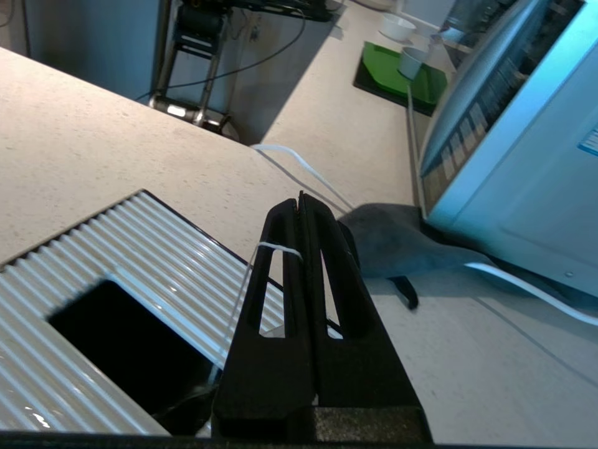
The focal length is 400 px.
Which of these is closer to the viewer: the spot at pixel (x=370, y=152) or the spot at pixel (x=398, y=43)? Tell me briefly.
That's the spot at pixel (x=370, y=152).
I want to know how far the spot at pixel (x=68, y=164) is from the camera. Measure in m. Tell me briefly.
0.407 m, roughly.
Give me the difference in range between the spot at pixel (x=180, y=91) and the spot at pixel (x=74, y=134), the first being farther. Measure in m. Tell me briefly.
It's 0.874 m deeper.
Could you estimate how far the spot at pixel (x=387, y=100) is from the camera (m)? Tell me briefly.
The depth is 0.845 m.
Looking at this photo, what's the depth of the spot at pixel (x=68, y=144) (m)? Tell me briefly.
Estimated at 0.430 m.
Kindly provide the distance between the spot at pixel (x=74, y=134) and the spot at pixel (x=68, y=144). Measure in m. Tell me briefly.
About 0.022 m apart.
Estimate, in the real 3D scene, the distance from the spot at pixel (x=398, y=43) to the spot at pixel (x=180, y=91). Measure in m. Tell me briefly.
It comes to 0.706 m.
